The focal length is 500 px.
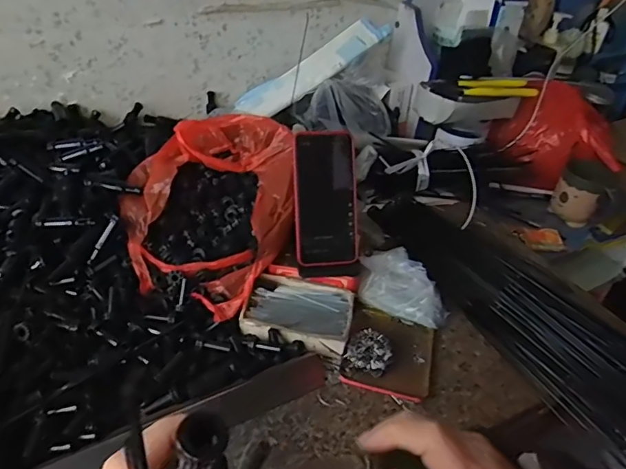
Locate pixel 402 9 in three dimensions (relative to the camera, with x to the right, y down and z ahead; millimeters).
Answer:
(173, -435, 974)

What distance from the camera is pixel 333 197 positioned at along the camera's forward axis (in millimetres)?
632

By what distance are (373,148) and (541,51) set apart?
0.503 meters

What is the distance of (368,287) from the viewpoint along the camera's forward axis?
657 millimetres

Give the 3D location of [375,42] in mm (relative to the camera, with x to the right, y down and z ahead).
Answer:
(116, -355, 928)

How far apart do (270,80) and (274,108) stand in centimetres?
6.9

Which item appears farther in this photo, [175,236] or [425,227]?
[425,227]

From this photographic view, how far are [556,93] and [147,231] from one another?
792mm

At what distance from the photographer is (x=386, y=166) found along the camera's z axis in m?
0.842

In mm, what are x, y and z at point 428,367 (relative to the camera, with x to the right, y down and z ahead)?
(137, 158, 597)

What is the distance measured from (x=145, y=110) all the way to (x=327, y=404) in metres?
0.585

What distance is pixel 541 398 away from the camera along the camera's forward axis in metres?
0.580

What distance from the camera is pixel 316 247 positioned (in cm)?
62.9

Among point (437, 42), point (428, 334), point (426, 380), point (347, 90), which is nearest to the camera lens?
point (426, 380)

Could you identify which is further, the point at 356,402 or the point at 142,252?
the point at 142,252

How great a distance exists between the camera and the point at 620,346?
60.6 centimetres

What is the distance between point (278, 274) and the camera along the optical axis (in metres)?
0.645

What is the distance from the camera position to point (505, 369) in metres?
0.607

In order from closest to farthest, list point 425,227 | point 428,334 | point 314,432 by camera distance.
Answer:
point 314,432, point 428,334, point 425,227

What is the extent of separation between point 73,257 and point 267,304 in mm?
236

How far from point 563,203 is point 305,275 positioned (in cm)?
58.5

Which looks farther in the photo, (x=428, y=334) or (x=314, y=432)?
(x=428, y=334)

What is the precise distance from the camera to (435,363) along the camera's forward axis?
1.997 feet
